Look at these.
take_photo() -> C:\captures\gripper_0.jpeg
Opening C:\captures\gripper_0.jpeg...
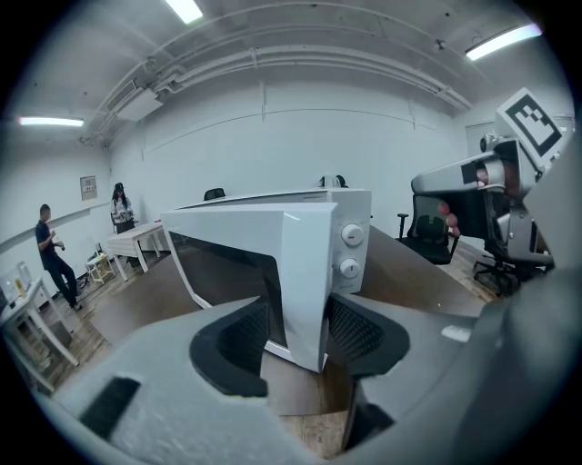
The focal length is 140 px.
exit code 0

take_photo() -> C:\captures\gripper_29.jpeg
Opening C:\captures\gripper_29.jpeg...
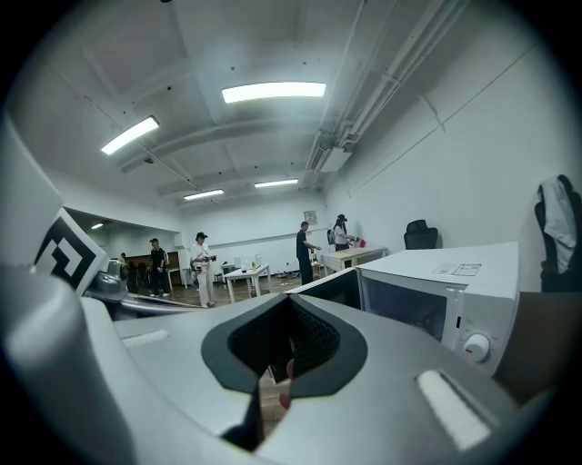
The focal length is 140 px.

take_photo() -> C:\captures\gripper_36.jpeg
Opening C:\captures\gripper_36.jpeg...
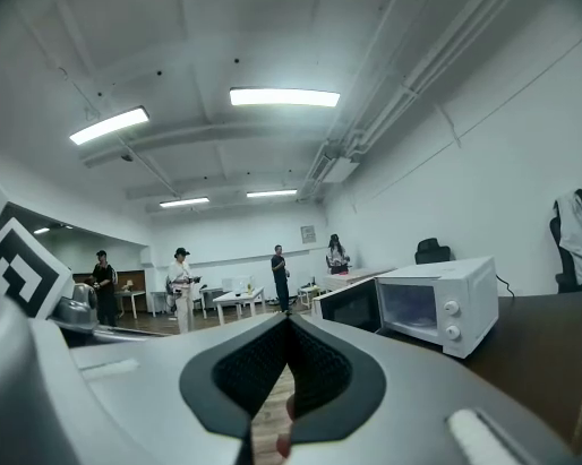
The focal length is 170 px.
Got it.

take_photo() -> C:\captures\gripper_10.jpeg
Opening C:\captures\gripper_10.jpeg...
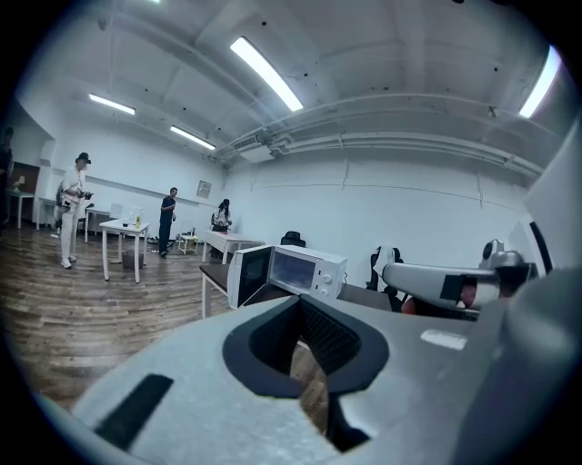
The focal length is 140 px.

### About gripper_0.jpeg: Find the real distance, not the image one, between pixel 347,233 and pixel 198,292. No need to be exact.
0.3 m.

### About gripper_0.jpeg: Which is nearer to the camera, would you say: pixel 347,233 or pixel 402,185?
Pixel 347,233.

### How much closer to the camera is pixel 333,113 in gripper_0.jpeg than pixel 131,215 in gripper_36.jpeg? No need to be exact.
2.1 m.

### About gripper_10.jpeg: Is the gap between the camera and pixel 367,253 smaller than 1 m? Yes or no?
No.

